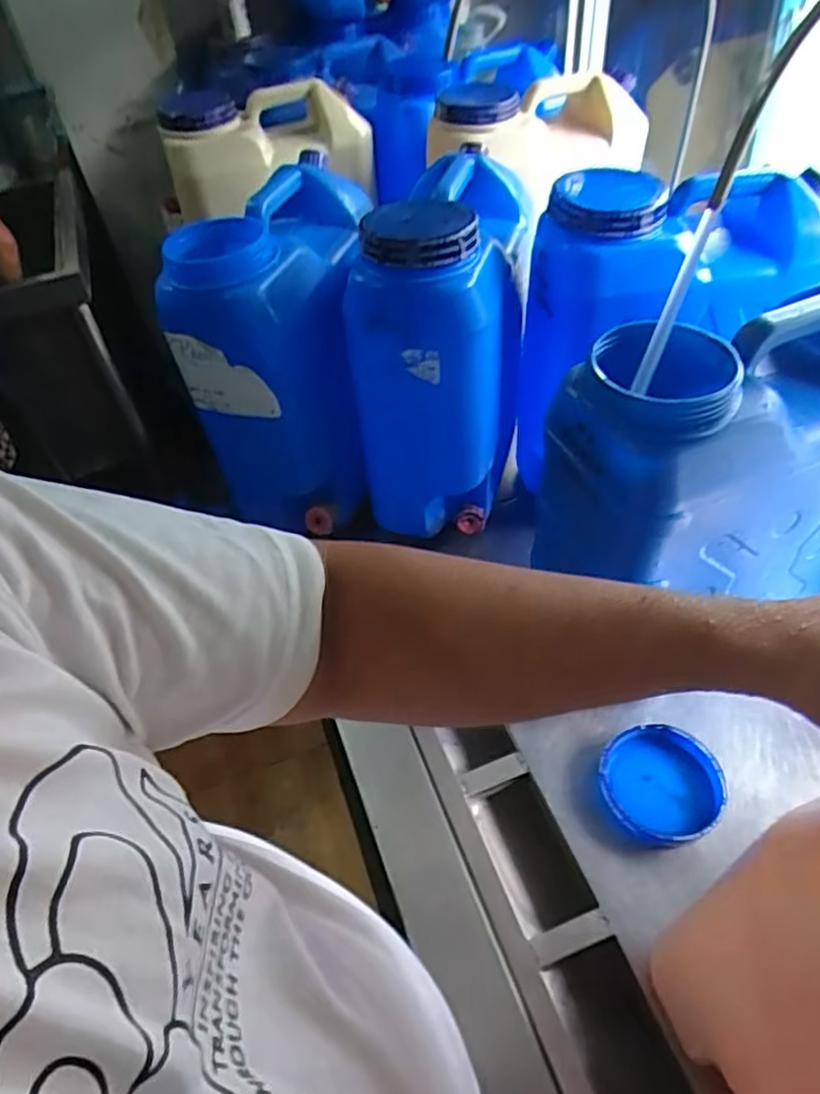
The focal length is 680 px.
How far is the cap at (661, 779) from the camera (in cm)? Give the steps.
Edge pixels: (595, 785), (726, 785)
Physical span ≈ 13.7 cm
Apparent span = 726 - 595 = 131 px
Depth = focal length × physical span / apparent span = 680 × 13.7 / 131 = 71.1 cm
